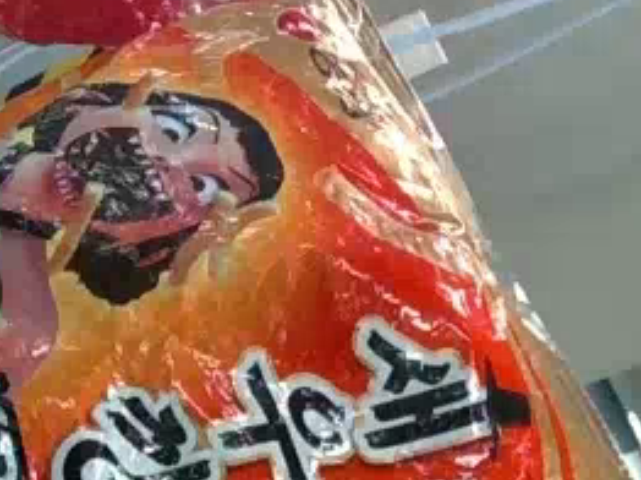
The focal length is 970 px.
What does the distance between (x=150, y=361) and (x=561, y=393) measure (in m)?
0.093

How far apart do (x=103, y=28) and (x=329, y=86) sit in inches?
3.00

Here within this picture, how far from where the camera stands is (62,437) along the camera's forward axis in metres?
0.186

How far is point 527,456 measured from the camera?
0.208m

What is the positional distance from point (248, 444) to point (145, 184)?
60 millimetres

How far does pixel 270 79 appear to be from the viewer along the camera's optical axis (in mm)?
238

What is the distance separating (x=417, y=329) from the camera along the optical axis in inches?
8.31

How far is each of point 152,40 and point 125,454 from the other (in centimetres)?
10.6

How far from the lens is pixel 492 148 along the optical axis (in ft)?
4.679

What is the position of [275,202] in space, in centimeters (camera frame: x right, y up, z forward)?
(-1.0, 0.8, 21.6)

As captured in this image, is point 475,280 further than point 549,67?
No

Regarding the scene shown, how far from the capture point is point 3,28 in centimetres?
27.3

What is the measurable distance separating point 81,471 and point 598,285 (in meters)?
1.499

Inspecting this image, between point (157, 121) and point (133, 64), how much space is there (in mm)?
19

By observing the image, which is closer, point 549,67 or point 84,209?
point 84,209

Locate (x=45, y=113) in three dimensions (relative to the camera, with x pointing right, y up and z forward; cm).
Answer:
(-6.2, 2.8, 21.1)

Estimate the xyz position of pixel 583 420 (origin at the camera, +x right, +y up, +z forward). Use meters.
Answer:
(0.059, -0.041, 0.224)

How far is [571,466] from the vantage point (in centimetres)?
21.4

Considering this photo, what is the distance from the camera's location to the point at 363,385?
0.204 meters

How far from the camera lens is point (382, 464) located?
0.200 meters
